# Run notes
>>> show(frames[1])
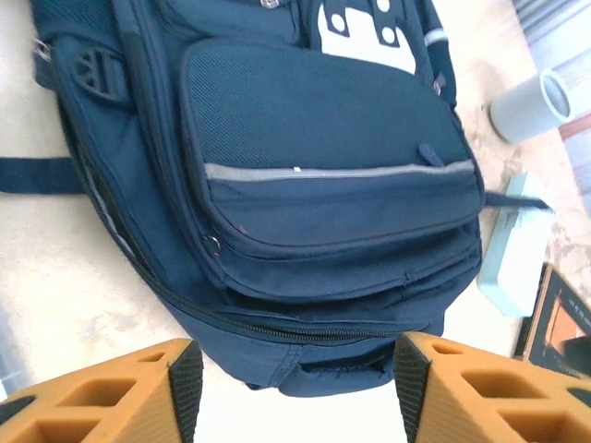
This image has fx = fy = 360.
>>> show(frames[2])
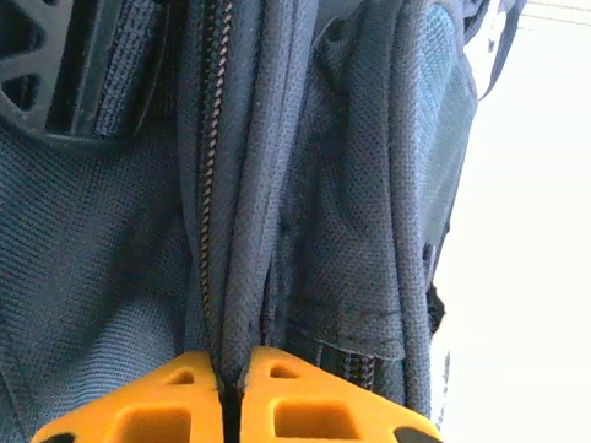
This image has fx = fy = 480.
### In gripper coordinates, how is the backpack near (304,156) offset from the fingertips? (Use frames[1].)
4 millimeters to the right, then 9 millimeters up, then 150 millimeters forward

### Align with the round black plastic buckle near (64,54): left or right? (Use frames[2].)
left

